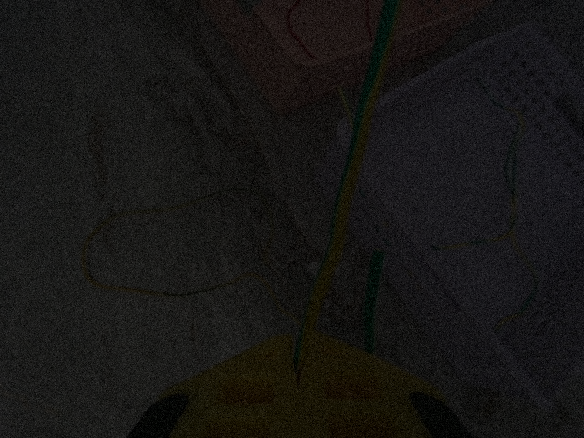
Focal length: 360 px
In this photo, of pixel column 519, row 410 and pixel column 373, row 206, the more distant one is pixel column 519, row 410.
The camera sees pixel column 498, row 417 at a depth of 0.319 meters.
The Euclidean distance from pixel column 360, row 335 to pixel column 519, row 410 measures 0.175 meters.
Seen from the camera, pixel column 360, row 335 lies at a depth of 0.301 meters.
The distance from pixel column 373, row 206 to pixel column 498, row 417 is 0.230 meters.
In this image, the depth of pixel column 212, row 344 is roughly 0.260 meters.
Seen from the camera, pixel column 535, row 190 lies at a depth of 0.436 meters.
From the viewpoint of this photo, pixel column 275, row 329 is 0.278 meters away.
